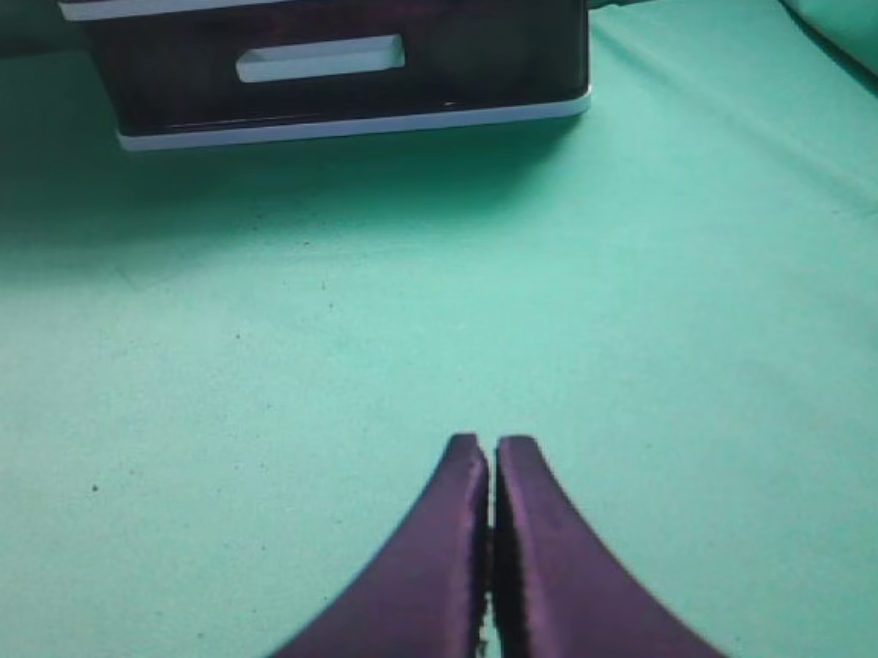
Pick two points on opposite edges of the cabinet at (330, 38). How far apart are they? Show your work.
Actual size ≈ 31.9 cm
Edges: (84, 38), (588, 38)
Apparent size = 588 − 84 = 504 px
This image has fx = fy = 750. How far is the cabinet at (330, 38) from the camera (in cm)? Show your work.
Distance from the camera = focal length × actual size ÷ apparent size = 750 × 31.9 ÷ 504 = 47.5 cm
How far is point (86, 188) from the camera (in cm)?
48.8
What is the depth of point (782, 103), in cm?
47.7
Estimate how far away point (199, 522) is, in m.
0.275
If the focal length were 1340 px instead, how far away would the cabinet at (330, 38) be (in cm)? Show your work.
Distance from the camera = focal length × actual size ÷ apparent size = 1340 × 31.9 ÷ 504 = 84.8 cm
